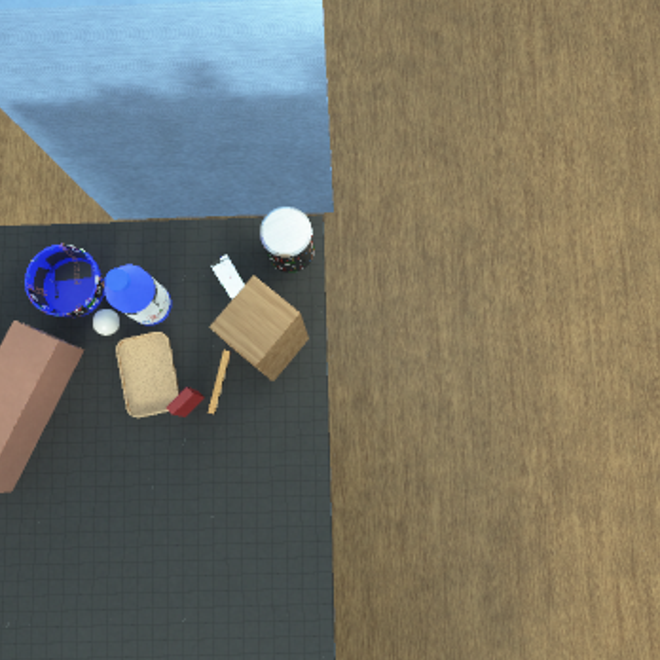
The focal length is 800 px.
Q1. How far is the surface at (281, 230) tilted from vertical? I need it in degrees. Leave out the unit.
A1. 90

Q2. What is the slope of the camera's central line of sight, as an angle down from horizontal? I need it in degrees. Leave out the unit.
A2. 81

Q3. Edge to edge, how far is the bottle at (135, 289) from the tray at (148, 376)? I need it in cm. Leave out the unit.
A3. 1.3

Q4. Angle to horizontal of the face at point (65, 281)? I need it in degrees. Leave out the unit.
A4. 0

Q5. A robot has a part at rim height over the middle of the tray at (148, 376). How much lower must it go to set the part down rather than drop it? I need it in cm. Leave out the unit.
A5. 0.9

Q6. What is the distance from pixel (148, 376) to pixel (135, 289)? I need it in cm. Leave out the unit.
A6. 18.4

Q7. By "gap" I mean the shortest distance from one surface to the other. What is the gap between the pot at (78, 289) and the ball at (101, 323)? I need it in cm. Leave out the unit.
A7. 1.0

